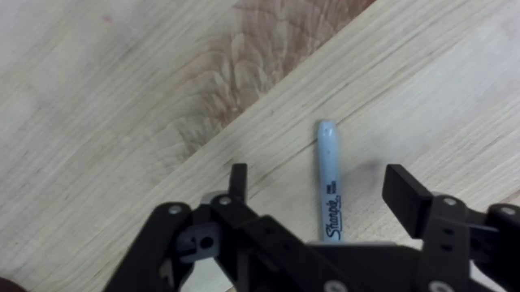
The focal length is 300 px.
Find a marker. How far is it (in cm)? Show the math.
Location: (330, 170)
Edges: (319, 182), (340, 181)
Size in pixels = √((340 - 319)² + (182 - 181)²) = 21 px
Physical size ≈ 1.2 cm
Depth = focal length × physical size / size in pixels = 300 × 1.2 / 21 = 17.1 cm
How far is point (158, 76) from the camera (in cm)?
15.3
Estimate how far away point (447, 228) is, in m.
0.095
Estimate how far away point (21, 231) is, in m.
0.181
